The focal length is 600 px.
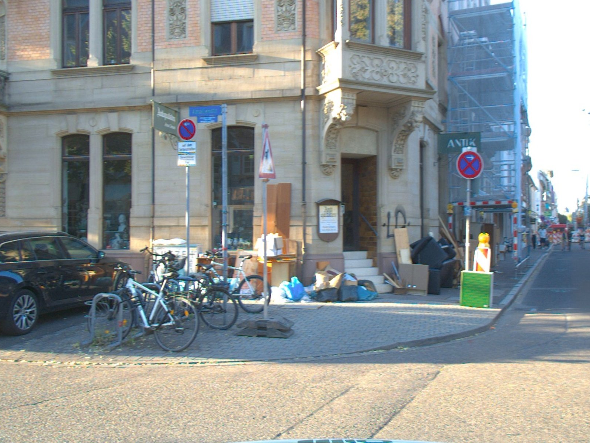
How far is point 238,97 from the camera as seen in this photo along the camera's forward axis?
14244 millimetres

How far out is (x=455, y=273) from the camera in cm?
1686

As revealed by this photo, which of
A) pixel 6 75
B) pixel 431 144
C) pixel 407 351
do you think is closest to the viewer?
pixel 407 351

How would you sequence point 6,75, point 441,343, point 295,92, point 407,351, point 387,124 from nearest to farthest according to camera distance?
point 407,351 < point 441,343 < point 295,92 < point 387,124 < point 6,75

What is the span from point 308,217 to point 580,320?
615 centimetres

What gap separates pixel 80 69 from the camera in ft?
50.9

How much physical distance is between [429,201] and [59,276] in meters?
11.2

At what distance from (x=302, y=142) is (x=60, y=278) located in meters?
6.39

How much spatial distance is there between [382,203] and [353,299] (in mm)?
3110

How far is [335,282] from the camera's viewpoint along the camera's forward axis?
12848 millimetres

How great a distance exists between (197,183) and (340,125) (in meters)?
3.79

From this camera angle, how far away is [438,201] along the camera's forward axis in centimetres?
1864

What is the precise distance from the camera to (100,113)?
15.5m

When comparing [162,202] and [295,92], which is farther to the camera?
[162,202]

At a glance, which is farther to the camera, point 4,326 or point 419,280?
point 419,280

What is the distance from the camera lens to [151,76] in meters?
15.2

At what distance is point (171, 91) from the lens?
48.6ft

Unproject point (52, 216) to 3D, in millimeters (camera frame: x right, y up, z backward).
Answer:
(-6340, 132, -15811)

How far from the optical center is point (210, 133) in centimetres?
1465

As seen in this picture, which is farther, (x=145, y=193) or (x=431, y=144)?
(x=431, y=144)

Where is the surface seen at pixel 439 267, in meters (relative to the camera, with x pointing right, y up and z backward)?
(3.55, -1.08, -14.53)

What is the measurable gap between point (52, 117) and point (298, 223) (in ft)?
23.6

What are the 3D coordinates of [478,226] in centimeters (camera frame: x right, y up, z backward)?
(768, -19, -2466)
